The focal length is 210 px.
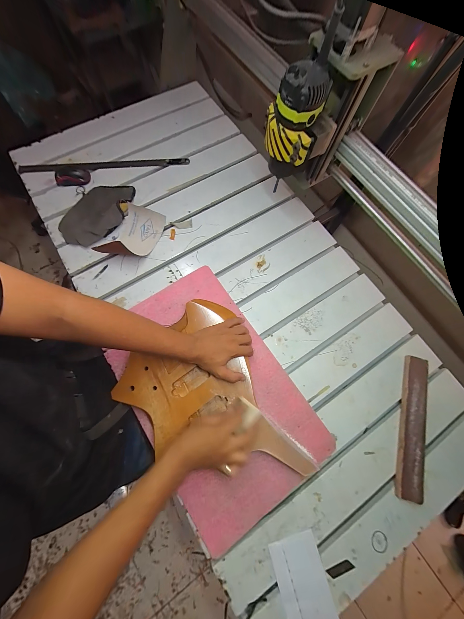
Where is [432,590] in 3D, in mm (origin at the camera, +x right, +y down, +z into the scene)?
(958, 1345, 991)

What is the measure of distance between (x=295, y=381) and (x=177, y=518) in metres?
1.146

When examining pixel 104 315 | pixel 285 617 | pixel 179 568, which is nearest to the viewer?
pixel 104 315

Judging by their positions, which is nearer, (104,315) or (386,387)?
(104,315)

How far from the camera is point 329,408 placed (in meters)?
0.487

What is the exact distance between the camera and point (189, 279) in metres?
0.561

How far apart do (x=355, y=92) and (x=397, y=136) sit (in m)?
0.201

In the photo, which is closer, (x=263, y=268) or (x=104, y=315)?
(x=104, y=315)

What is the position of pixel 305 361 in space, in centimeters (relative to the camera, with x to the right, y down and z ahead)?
(18.4, 13.1, 51.9)

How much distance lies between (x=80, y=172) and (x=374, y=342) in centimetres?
95.2

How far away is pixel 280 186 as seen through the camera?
2.098 ft

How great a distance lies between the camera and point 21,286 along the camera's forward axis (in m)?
0.227

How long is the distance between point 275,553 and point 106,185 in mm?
1014

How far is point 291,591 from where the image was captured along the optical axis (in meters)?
0.399

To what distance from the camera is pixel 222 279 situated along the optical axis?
571 millimetres

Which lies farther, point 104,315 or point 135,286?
point 135,286

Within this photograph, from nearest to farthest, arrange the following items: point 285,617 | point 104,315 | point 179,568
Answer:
1. point 104,315
2. point 285,617
3. point 179,568

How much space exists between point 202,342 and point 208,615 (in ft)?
4.708

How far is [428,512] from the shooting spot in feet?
1.417

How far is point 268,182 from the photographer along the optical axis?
0.665 meters

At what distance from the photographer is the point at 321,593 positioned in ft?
1.308

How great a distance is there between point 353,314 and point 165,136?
0.821 metres

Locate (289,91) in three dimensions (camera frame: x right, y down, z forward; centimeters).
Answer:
(9.5, -35.9, 34.1)
